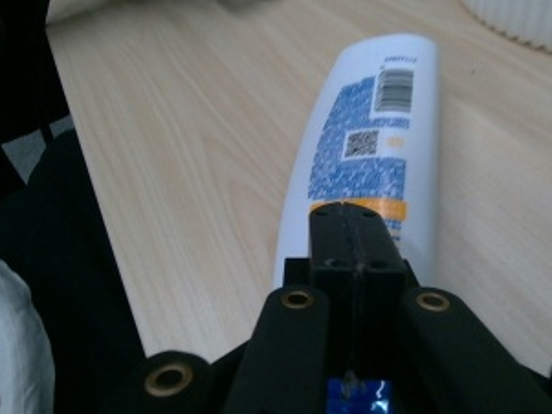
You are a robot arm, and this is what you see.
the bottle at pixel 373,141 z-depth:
15.1 centimeters
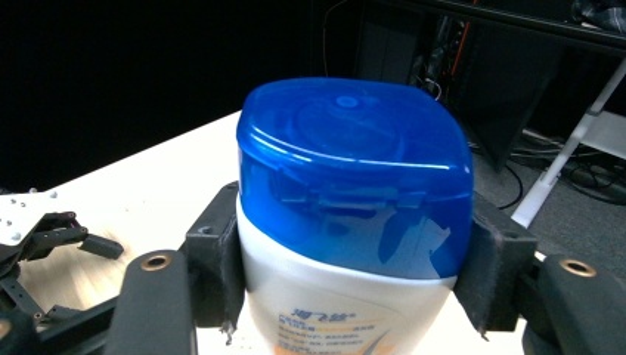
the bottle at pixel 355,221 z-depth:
6.1 centimeters
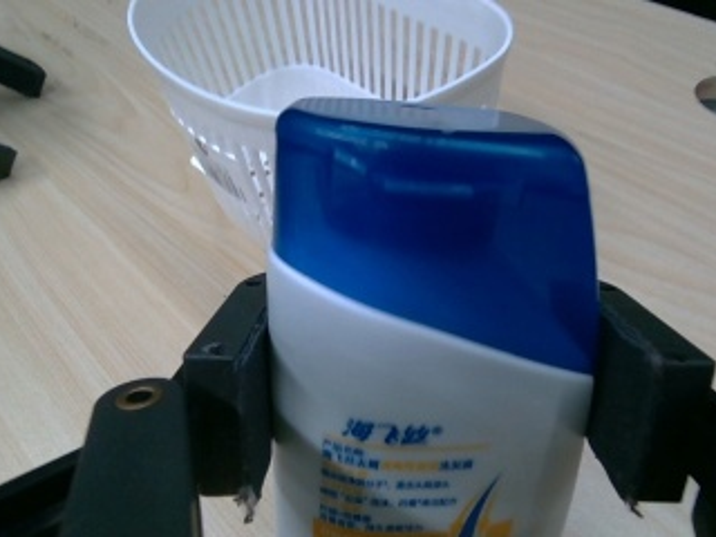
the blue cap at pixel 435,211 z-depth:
6.6 centimeters
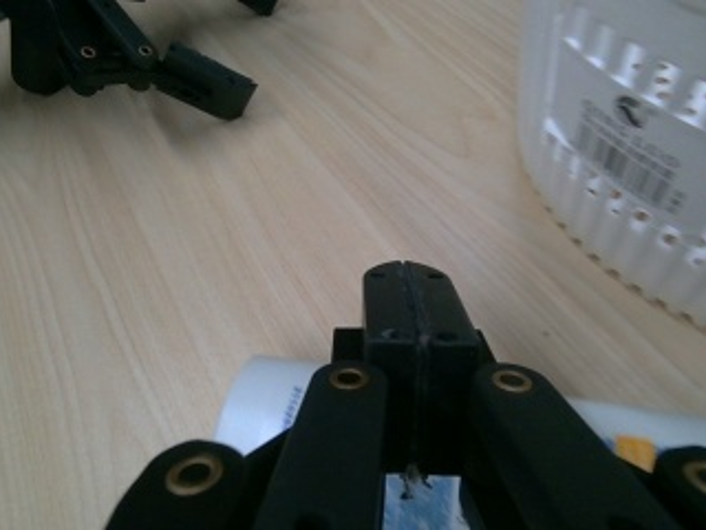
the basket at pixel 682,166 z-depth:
10.2 centimeters
